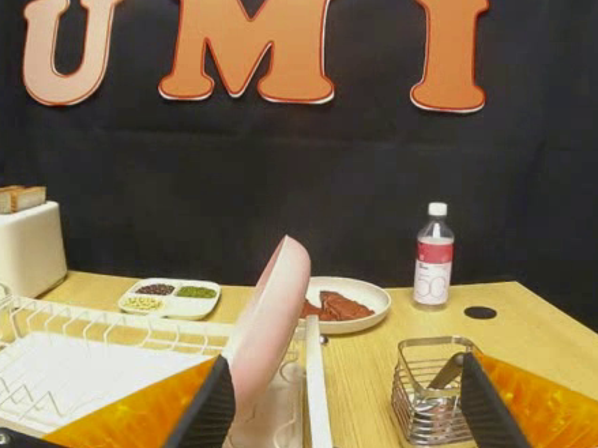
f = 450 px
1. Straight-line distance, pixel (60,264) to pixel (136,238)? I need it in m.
0.182 m
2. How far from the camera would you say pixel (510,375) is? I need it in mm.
121 mm
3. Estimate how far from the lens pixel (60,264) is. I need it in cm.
71.6 cm
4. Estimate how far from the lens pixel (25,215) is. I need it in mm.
606 mm
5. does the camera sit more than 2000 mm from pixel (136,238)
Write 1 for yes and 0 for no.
0
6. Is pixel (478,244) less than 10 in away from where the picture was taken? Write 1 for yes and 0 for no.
0
